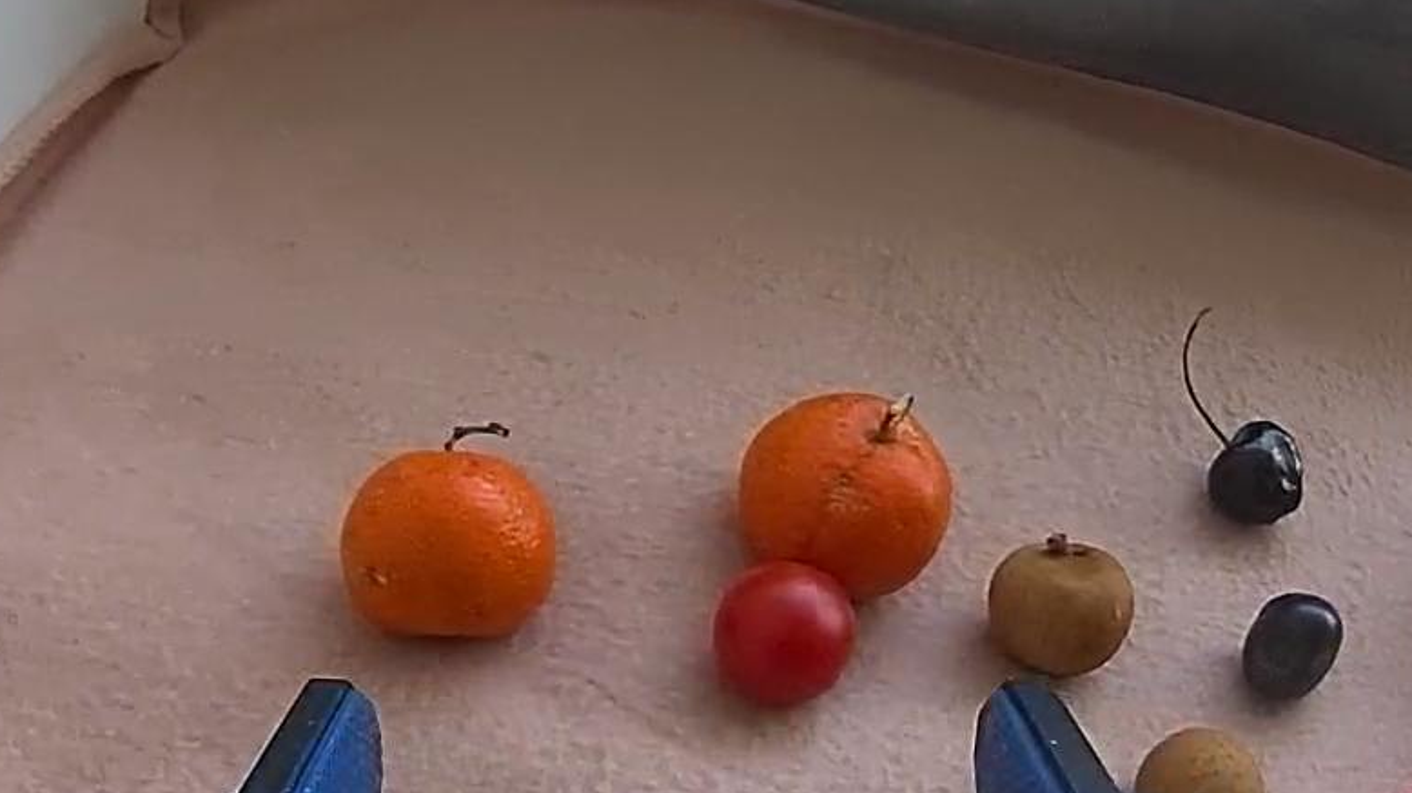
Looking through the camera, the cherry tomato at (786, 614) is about 19.0 centimetres away.
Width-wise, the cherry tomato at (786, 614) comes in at 2.5 centimetres.
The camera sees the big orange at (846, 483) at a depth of 20.2 centimetres.
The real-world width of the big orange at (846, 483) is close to 4.0 centimetres.
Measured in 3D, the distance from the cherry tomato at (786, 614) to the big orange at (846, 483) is 2.7 centimetres.
